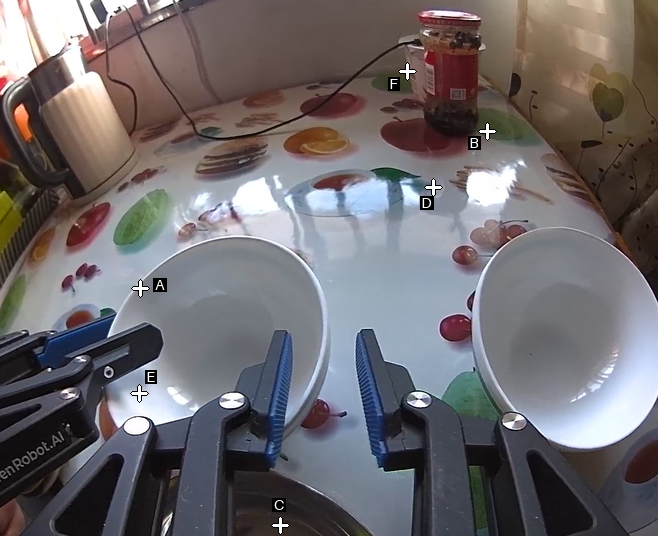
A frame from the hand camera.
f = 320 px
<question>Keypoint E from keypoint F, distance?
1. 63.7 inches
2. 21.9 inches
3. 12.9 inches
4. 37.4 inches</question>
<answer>2</answer>
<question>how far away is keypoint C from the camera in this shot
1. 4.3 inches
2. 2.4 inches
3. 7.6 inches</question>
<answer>1</answer>
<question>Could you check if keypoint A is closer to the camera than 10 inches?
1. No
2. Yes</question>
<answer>2</answer>
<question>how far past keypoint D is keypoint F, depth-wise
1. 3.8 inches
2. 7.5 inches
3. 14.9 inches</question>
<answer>2</answer>
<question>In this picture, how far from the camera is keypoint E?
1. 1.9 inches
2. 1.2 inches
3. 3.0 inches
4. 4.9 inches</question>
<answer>4</answer>
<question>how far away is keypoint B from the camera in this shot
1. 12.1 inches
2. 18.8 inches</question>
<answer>1</answer>
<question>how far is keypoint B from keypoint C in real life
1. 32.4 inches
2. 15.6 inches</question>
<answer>2</answer>
